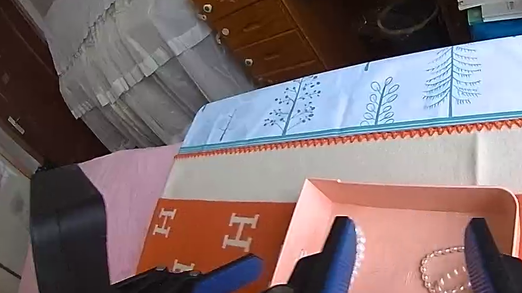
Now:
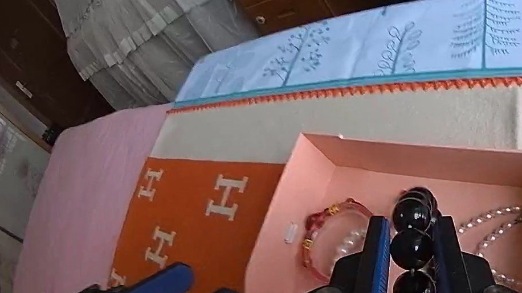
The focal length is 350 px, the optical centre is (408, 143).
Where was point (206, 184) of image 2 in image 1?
[220, 221]
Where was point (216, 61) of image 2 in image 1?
[218, 110]
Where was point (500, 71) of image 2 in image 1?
[464, 119]
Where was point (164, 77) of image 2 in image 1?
[156, 117]
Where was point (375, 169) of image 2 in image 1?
[366, 204]
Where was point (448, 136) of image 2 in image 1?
[423, 175]
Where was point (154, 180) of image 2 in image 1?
[168, 219]
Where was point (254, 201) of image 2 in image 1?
[265, 235]
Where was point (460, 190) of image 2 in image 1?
[433, 218]
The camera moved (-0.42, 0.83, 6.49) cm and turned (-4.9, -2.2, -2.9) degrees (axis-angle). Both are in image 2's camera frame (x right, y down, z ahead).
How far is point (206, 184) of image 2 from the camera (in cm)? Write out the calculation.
In image 1: (220, 221)
Lens distortion: too large to triangulate
Estimated depth ≈ 31.7 cm
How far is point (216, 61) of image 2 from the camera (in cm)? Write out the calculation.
In image 1: (218, 110)
Lens distortion: too large to triangulate
Estimated depth ≈ 45.0 cm
